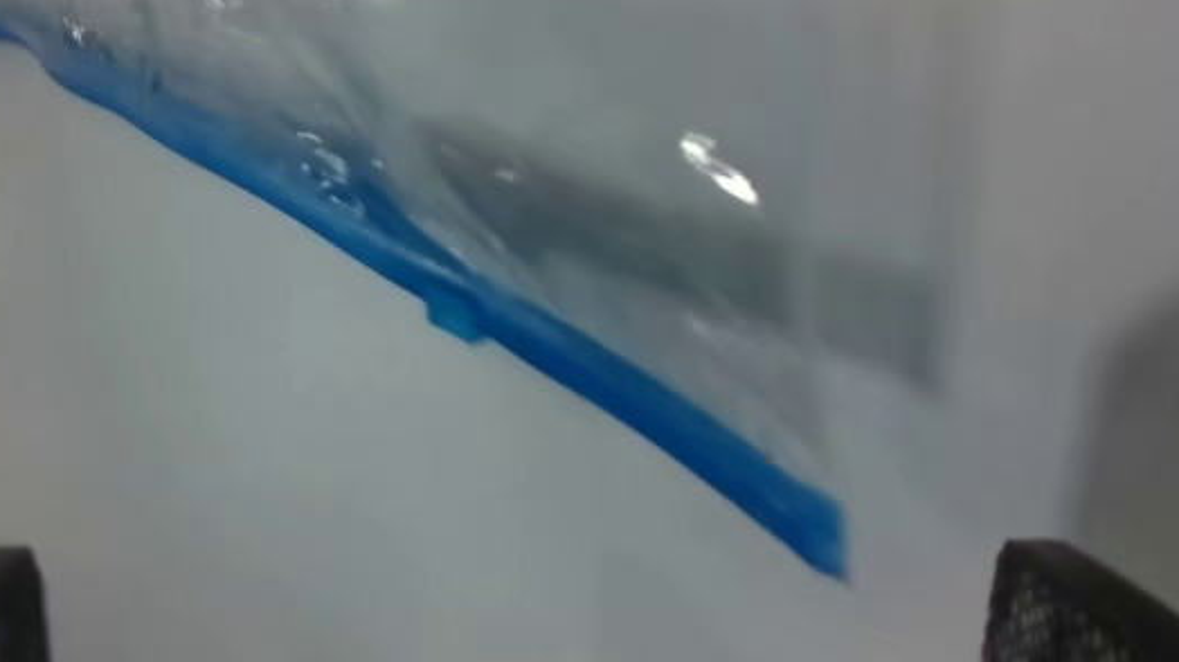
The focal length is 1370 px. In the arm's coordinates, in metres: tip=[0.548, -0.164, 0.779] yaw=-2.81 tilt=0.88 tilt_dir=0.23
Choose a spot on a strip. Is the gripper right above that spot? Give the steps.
Strip: pixel (435, 287)
Where the gripper would land: (844, 464)
Offset right in the picture ~ -0.065 m
Offset up in the picture ~ 0.005 m
Picture right, in the arm's axes = (cos(yaw), sin(yaw)) = (cos(-2.81), sin(-2.81)) = (-0.946, -0.326)
Picture up, in the arm's axes = (-sin(yaw), cos(yaw)) = (0.326, -0.946)
Move = offset right * picture right + offset up * picture up = -0.065 * (-0.946, -0.326) + 0.005 * (0.326, -0.946) = (0.063, 0.016) m
New position = tip + move = (0.548, -0.164) + (0.063, 0.016) = (0.611, -0.148) m
Distance to move = sqrt(0.063**2 + 0.016**2) = 0.065 m
Lined up (within 0.02 m)? 0.065 >= 0.02, so no
